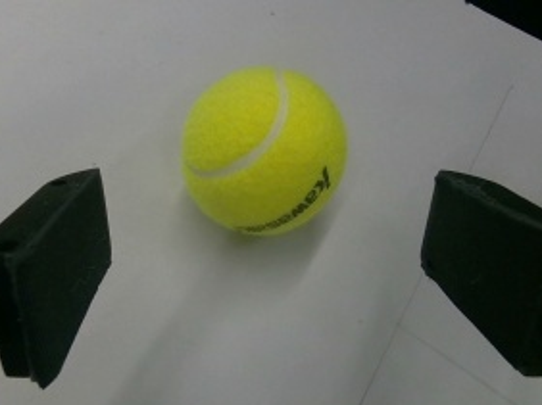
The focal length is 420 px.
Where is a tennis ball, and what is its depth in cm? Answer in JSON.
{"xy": [264, 148], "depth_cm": 14.1}
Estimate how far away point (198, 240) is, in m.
0.187
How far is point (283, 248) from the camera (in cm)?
19.2
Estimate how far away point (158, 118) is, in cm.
21.3
